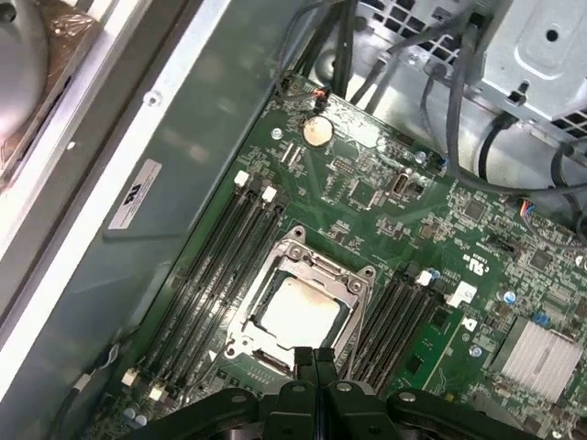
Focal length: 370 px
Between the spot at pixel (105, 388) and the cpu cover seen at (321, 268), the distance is 169 millimeters.
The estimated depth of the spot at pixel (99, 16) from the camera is 273 millimeters.
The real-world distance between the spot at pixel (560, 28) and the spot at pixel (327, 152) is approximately 138 millimeters.
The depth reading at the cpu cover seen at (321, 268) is 245 millimeters.
